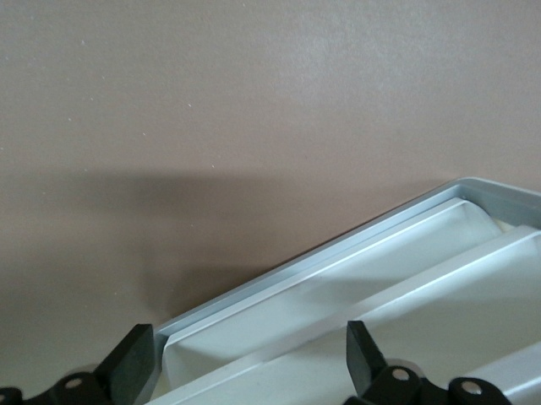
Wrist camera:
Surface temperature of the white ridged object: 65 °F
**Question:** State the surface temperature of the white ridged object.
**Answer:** 65 °F

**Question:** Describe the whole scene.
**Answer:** A plain brownish-grey surface fills most of the view, with a soft dark shadow across its left side. At the lower right is part of a white object with raised ridges and a pale grey rim. Two black gripper fingers with round fasteners reach in from the bottom edge.

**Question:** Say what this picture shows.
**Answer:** A close view from a robot or hand-held gripper shows black gripper fingers over part of a pale grey and white tray-like object on a plain brownish surface.

**Question:** Please compute the straight-line distance between point (177, 331) and the point located at (339, 294). No need to be exact.
**Answer:** 5 inches

**Question:** Report the depth value at the point located at (339, 294). No need to be exact.
**Answer:** 9 inches

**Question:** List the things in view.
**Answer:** Black gripper fingers, white ridged tray-like object, brownish surface

**Question:** what is distance of point (31, 309) to the camera
No need to be exact.
**Answer:** 11 inches

